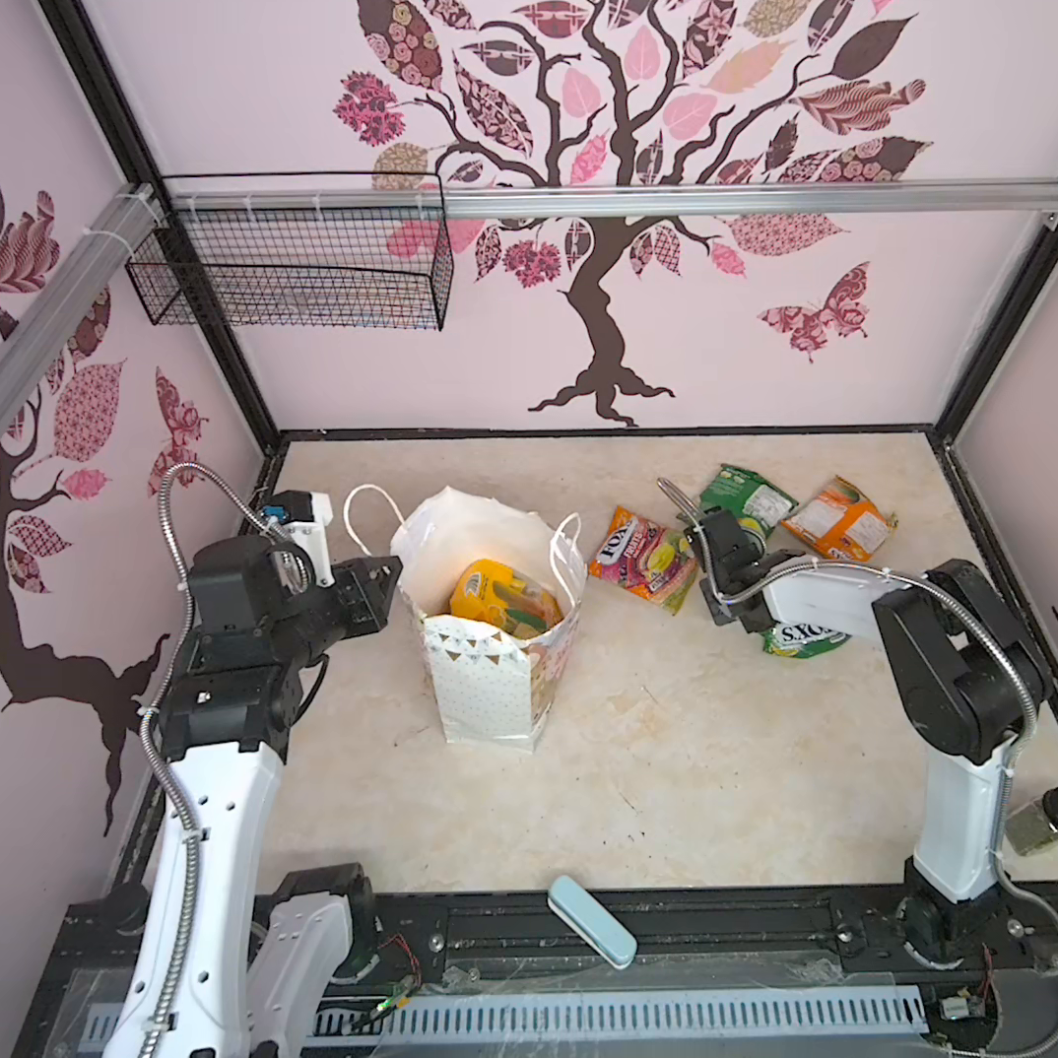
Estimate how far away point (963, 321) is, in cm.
114.6
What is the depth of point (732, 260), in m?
1.052
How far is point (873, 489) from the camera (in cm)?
115.6
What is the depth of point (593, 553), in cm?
105.3
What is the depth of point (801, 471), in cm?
118.5
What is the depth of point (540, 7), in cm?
78.6
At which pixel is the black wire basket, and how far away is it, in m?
(378, 243), 0.956 m
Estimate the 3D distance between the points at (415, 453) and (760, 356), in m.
0.598
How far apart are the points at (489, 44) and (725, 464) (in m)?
0.679
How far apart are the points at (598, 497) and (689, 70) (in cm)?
59.9
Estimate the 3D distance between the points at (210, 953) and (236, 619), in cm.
21.6
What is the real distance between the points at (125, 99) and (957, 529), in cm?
126.6
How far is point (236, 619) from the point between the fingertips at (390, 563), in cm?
22.3
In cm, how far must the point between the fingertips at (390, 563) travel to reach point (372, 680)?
27.1
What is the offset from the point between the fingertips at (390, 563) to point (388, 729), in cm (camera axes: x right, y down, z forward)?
-4.4, 22.3, 15.6
